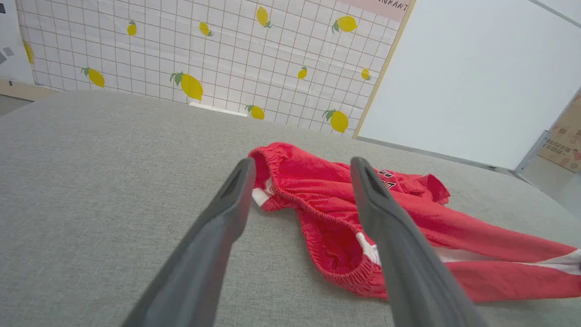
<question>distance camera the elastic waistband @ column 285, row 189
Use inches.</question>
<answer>10.2 in</answer>
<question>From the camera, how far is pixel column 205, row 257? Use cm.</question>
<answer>6.8 cm</answer>
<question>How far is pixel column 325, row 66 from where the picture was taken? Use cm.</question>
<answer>87.6 cm</answer>
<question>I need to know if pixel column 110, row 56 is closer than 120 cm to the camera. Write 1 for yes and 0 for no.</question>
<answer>1</answer>
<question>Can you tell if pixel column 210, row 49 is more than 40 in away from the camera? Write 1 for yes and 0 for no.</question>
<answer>0</answer>
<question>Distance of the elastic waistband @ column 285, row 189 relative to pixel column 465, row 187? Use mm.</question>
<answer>367 mm</answer>
